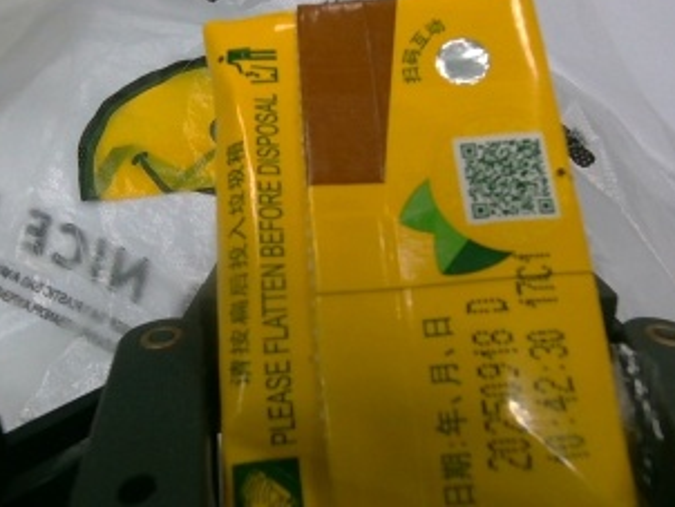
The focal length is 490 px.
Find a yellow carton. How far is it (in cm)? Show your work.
Pixel: (416, 380)
Edge pixels: (220, 257), (584, 241)
Span in pixels = √((584 − 220)² + (257 − 241)²) = 364 px
Actual span ≈ 5.0 cm
Depth = focal length × actual span / span in pixels = 490 × 5.0 / 364 = 6.7 cm
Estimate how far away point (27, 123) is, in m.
0.174
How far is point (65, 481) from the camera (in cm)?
6.5
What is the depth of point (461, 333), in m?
0.063
